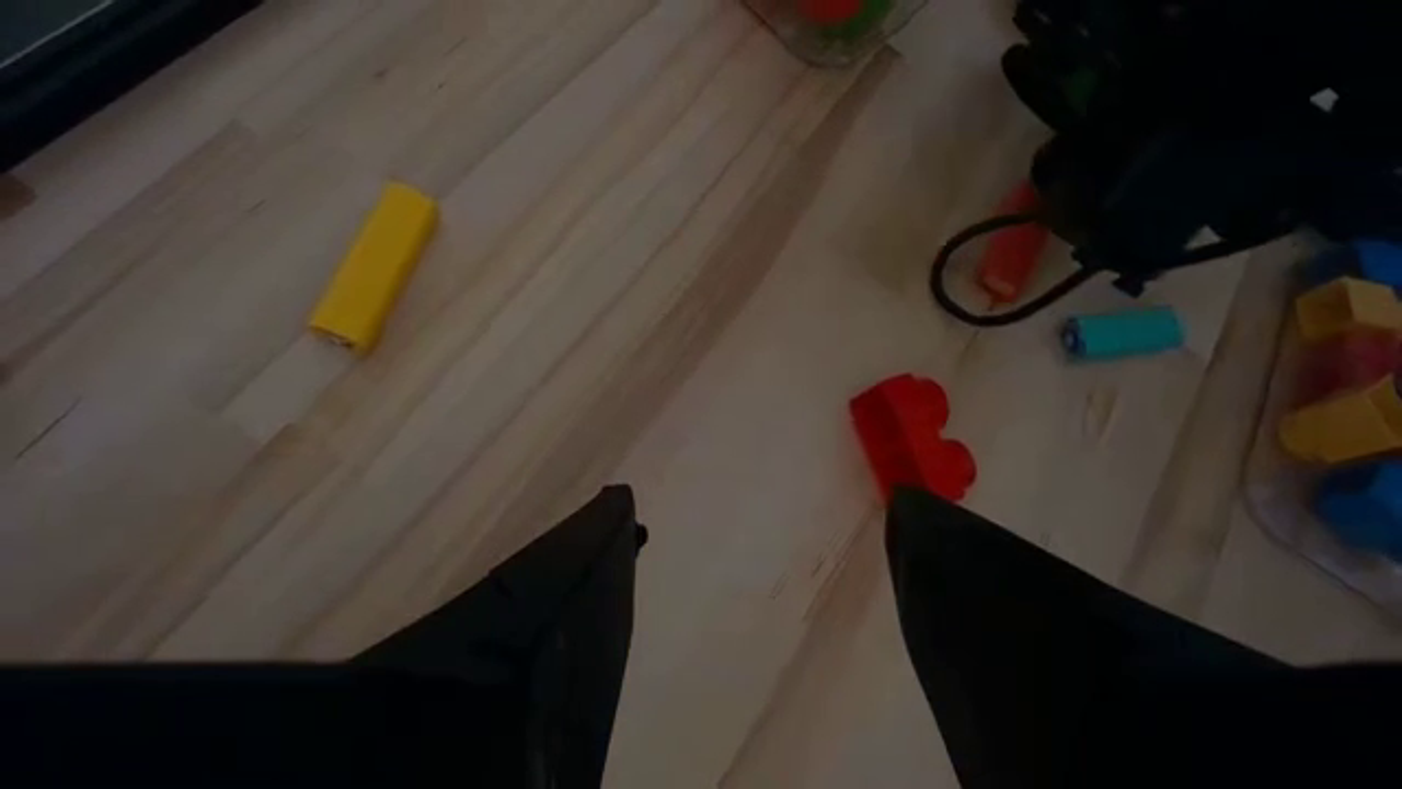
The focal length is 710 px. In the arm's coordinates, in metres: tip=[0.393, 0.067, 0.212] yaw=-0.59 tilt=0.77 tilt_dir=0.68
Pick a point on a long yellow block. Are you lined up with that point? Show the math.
Long yellow block: pixel (382, 259)
Going straight down, the gripper lands at: (592, 626)
Offset right in the image ≈ -0.102 m
Offset up in the image ≈ 0.146 m
Image right, in the arm's axes = (cos(yaw), sin(yaw)) = (cos(-0.59), sin(-0.59)) = (0.831, -0.556)
Image up, in the arm's axes = (-sin(yaw), cos(yaw)) = (0.556, 0.831)
Move = offset right × image right + offset up × image up = -0.102 × (0.831, -0.556) + 0.146 × (0.556, 0.831) = (-0.004, 0.178) m
New position = tip + move = (0.393, 0.067) + (-0.004, 0.178) = (0.389, 0.245) m
Distance to move = √((-0.004)² + 0.178²) = 0.178 m
Lined up (within 0.02 m)? 0.178 ≥ 0.02, so no
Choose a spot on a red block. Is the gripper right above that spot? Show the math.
Red block: pixel (916, 459)
Going straight down, the gripper lands at: (592, 626)
Offset right in the image ≈ 0.138 m
Offset up in the image ≈ 0.072 m
Image right, in the arm's axes = (cos(yaw), sin(yaw)) = (cos(-0.59), sin(-0.59)) = (0.831, -0.556)
Image up, in the arm's axes = (-sin(yaw), cos(yaw)) = (0.556, 0.831)
Move = offset right × image right + offset up × image up = 0.138 × (0.831, -0.556) + 0.072 × (0.556, 0.831) = (0.155, -0.017) m
New position = tip + move = (0.393, 0.067) + (0.155, -0.017) = (0.548, 0.050) m
Distance to move = √(0.155² + (-0.017)²) = 0.156 m
Lined up (within 0.02 m)? 0.156 ≥ 0.02, so no
